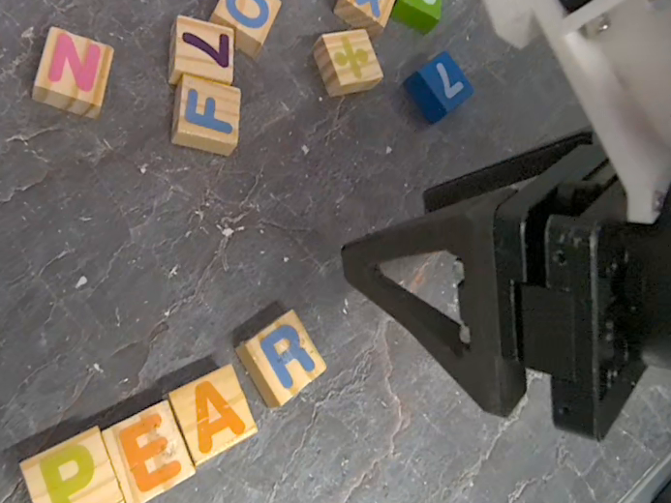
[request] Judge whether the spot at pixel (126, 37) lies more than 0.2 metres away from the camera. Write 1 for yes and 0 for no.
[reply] 1
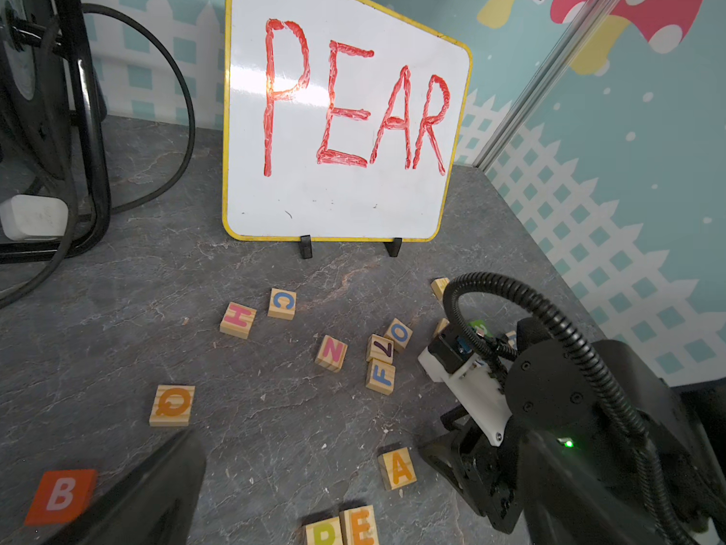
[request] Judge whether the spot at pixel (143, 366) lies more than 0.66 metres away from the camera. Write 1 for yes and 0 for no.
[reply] 0
